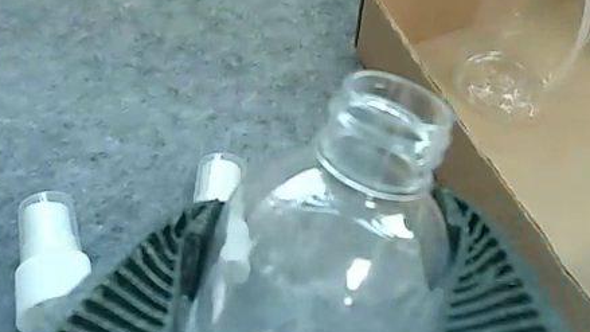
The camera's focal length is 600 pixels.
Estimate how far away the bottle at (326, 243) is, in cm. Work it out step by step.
True span ≈ 4.2 cm
Endpoints: (212, 241), (447, 246)
Span in the image = √((447 − 212)² + (246 − 241)²) = 235 px
Distance from the camera = focal length × true span / span in the image = 600 × 4.2 / 235 = 10.7 cm
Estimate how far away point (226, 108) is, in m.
0.246
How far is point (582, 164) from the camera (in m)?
0.231
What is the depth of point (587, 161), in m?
0.231
